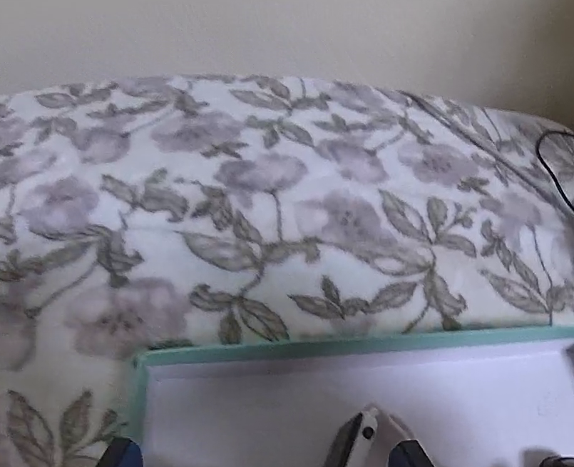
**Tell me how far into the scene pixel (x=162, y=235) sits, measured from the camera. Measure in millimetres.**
282 mm

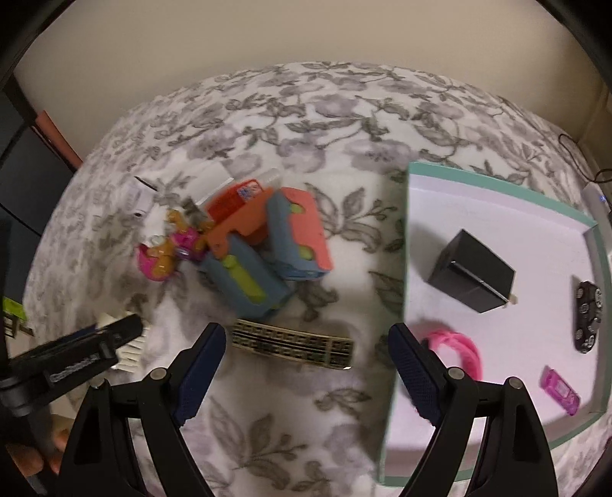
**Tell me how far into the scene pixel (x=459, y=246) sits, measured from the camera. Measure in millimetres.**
116 mm

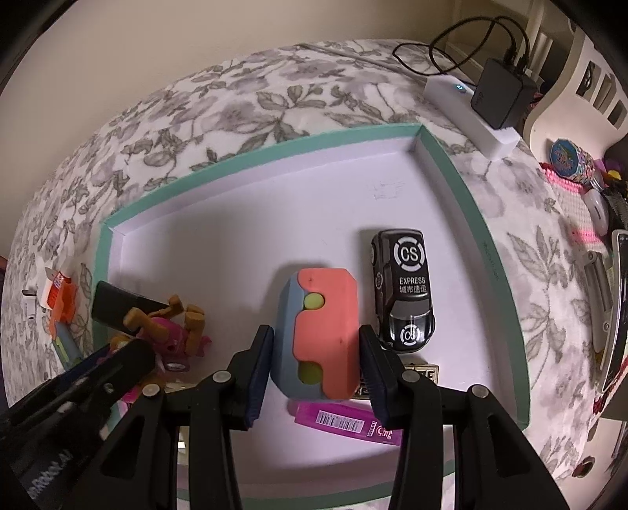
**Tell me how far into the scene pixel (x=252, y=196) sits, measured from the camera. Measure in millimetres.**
171 mm

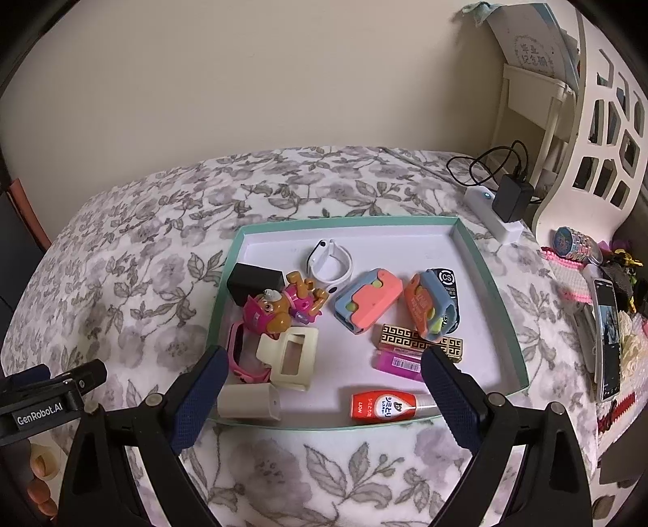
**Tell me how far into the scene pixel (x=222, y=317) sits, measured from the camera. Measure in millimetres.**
234 mm

